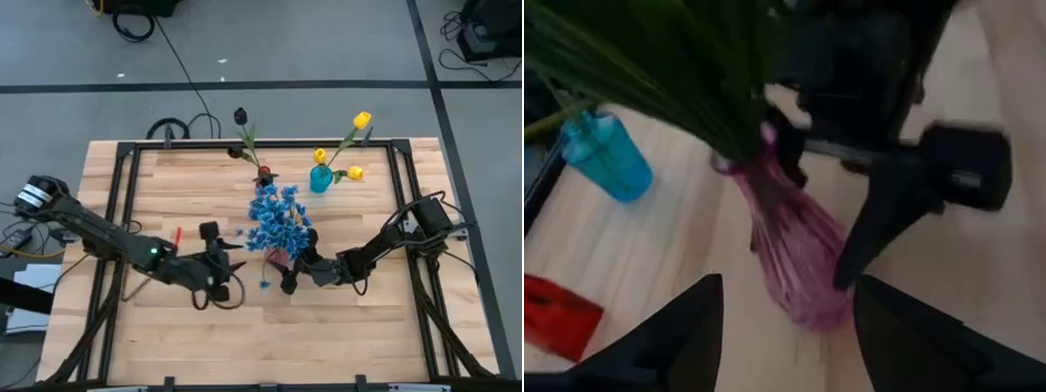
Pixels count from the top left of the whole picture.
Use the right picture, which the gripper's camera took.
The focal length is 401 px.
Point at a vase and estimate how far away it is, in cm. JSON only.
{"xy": [792, 249], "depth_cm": 22.1}
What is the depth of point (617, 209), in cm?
45.0
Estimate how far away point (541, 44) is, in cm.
11.2
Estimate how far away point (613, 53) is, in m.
0.118
